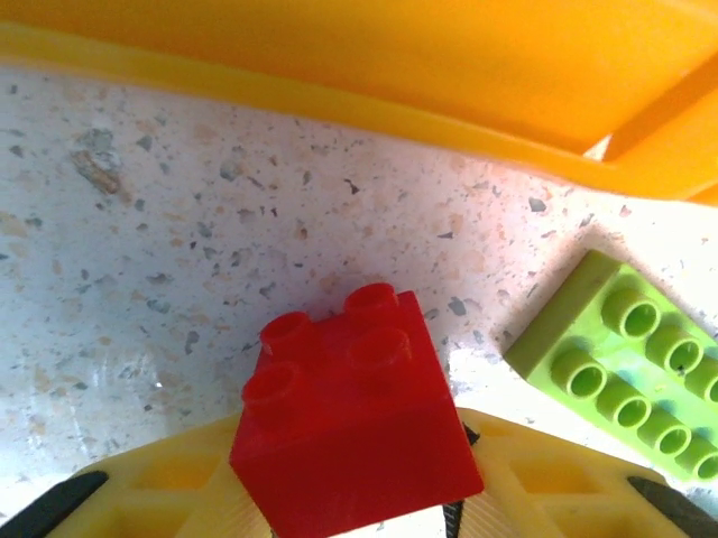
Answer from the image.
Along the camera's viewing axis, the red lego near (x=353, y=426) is 60 millimeters out.
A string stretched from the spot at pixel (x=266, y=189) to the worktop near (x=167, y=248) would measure 21 millimeters.
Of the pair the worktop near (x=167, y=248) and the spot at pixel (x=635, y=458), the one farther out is the spot at pixel (x=635, y=458).
